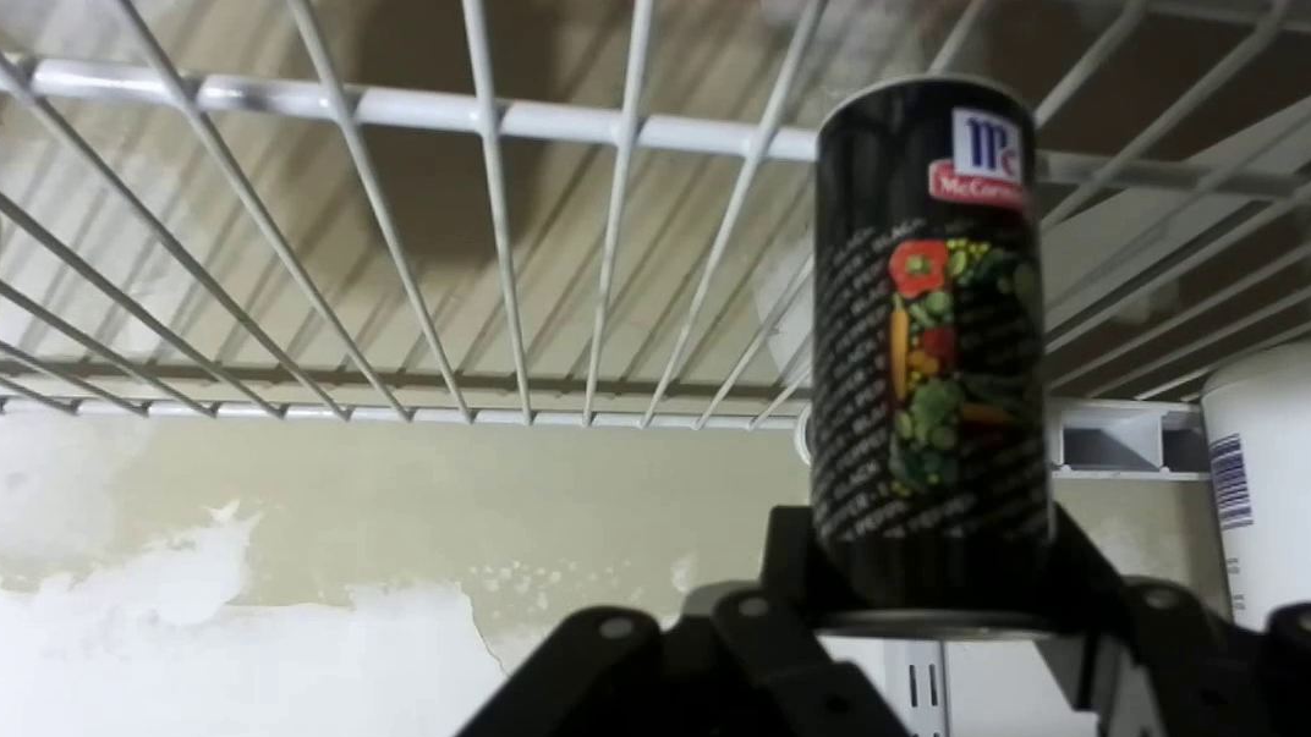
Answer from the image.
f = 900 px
estimated depth of the black can (centimetres) ... 14
the black can grip opening (centimetres) ... 4
the black can actual length (centimetres) ... 9
